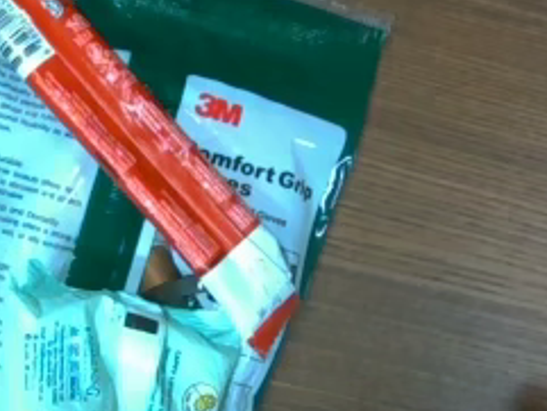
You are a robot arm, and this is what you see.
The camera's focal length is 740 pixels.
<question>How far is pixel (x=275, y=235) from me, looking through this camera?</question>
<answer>9.9 in.</answer>
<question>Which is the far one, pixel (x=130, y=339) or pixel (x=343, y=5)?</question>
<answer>Pixel (x=343, y=5).</answer>
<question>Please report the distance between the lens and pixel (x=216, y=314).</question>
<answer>9.2 in.</answer>
